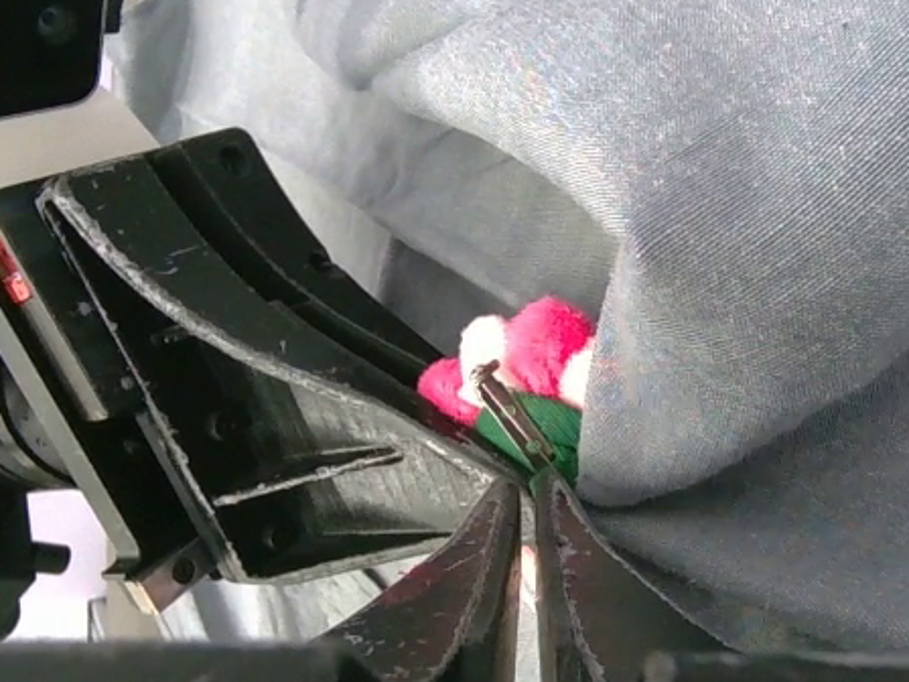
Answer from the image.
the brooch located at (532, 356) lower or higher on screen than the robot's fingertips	Higher.
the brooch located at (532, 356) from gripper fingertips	25 mm.
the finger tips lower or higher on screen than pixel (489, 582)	Higher.
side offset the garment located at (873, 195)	Right 37 mm.
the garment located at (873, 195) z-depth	81 mm.
